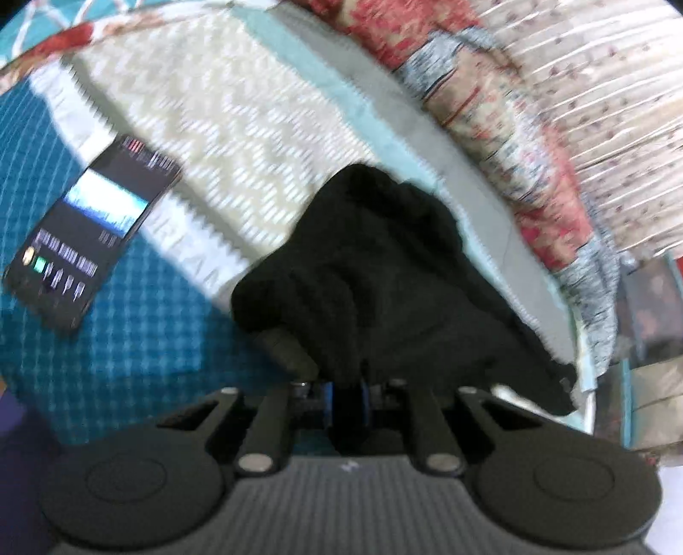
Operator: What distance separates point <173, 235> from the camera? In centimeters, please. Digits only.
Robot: 20.6
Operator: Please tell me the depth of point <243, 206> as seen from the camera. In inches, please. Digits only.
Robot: 9.8
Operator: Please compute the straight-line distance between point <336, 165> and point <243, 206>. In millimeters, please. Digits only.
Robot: 137
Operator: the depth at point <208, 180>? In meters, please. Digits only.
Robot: 0.235
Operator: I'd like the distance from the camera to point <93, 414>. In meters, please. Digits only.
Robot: 0.134
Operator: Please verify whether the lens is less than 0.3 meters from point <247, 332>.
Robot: Yes.
